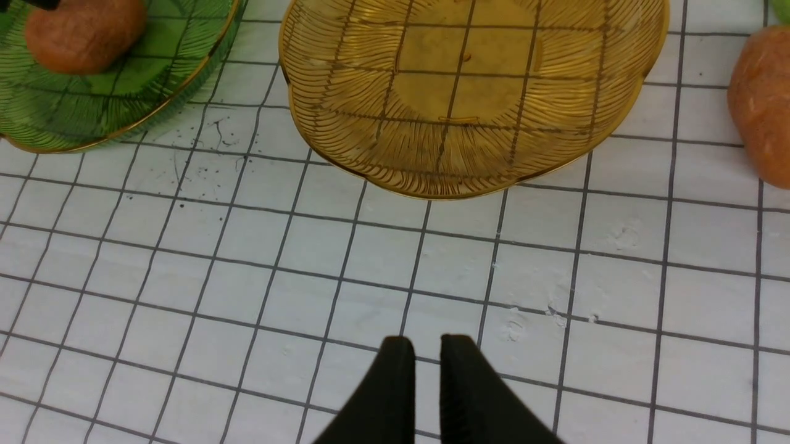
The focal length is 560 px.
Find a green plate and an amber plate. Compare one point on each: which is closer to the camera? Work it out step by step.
Green plate: pixel (66, 113), depth ≈ 46.7 cm
Amber plate: pixel (457, 94), depth ≈ 39.4 cm
Compare the depths: 39.4 < 46.7
Closer: amber plate
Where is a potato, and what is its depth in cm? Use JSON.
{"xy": [81, 34], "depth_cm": 42.8}
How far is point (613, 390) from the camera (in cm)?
30.9
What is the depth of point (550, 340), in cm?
32.5
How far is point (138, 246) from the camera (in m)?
0.411
